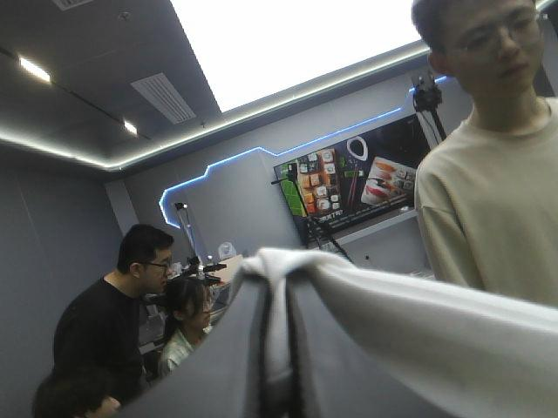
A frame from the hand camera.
**Question:** Which object lies further away from the lens, the surface at [400, 145] or the surface at [469, 79]?
A: the surface at [469, 79] B: the surface at [400, 145]
**Answer:** B: the surface at [400, 145]

**Question:** How far is the surface at [546, 151] from where the picture was taken?
A: 0.66 metres B: 0.38 metres C: 1.14 metres
**Answer:** A: 0.66 metres

**Question:** How far is the surface at [322, 137] from me, looking through this camera?
A: 4.17 metres B: 8.33 metres
**Answer:** A: 4.17 metres

